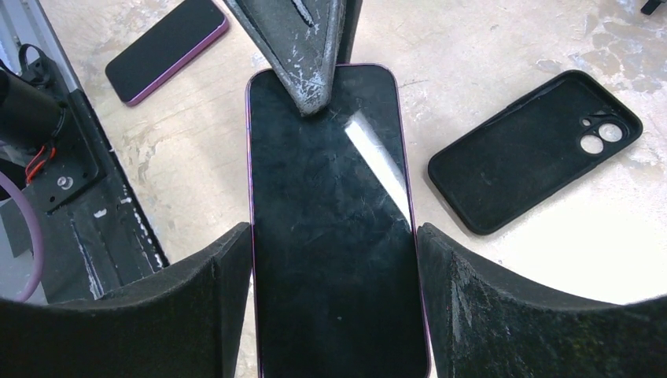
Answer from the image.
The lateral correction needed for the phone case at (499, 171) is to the right.
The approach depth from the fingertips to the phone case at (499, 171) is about 10.1 cm.
